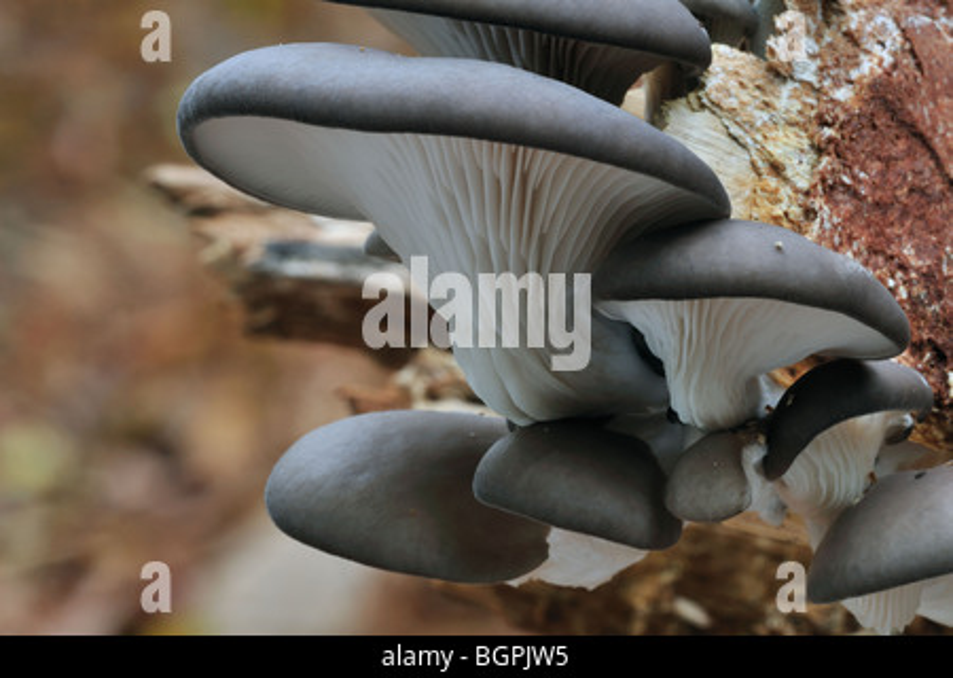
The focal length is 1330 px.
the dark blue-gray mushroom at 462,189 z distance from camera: 22.9 cm.
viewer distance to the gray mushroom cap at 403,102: 20.0 cm.
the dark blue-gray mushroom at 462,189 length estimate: 9.4 cm.
